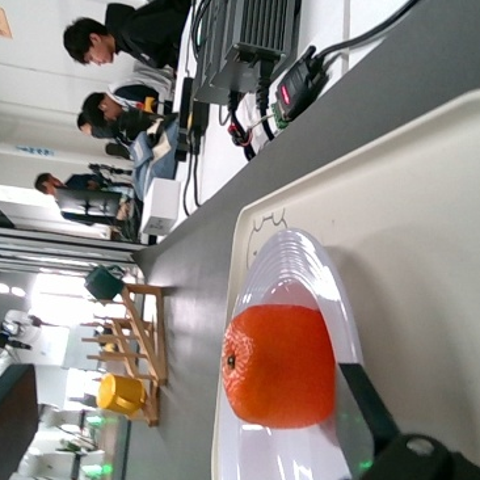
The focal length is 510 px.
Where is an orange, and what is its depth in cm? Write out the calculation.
Pixel: (277, 360)
Edge pixels: (278, 304), (278, 428)
Size in the image = 428 - 304 = 124 px
Physical size: about 6.6 cm
Depth = focal length * physical size / size in the image = 510 * 6.6 / 124 = 27.1 cm
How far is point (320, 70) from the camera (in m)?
0.40
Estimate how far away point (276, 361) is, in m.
0.26
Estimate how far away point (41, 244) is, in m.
1.44
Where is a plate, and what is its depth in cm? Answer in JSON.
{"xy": [277, 471], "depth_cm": 34.8}
